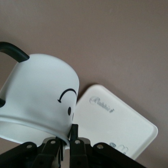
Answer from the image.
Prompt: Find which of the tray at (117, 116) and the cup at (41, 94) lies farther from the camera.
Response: The tray, it's more distant.

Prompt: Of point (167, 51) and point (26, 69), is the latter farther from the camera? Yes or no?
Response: no

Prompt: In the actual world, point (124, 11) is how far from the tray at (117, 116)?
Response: About 0.301 m.

